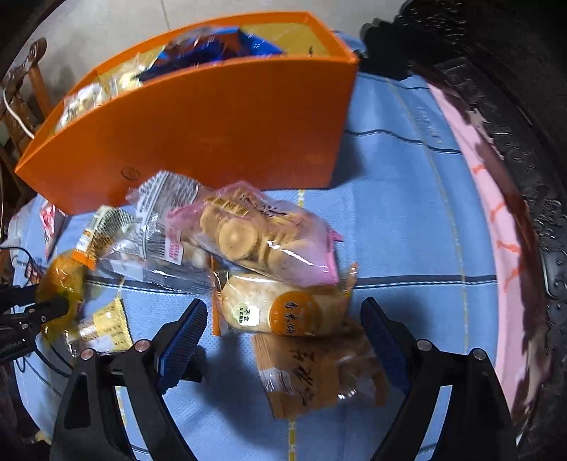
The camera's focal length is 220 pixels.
Need to know the nearer one: pixel (426, 222) or pixel (179, 170). pixel (179, 170)
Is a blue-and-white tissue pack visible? no
depth of pixel (176, 405)
(Unit: millimetres) Just the number. 117
At which pixel can you see a brown bag, and how far away, in millimetres? If it isn't there, say 'none'. (319, 372), 102 millimeters
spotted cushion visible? no
